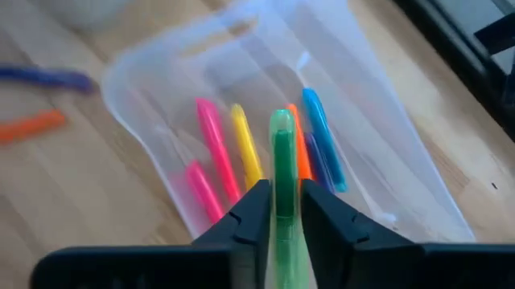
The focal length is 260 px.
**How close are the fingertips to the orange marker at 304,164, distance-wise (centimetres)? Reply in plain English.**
The gap from the gripper tips to the orange marker at 304,164 is around 9.9 centimetres.

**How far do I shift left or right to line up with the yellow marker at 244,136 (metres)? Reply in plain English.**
The lateral shift required before the jaws line up with the yellow marker at 244,136 is 0.024 metres to the left.

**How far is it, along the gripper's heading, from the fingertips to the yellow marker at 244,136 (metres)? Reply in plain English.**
The gripper's remaining advance to be level with the yellow marker at 244,136 is 0.096 metres.

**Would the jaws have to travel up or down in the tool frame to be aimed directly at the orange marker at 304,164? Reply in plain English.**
To aim directly at the orange marker at 304,164, the end effector must shift, in its own frame, down.

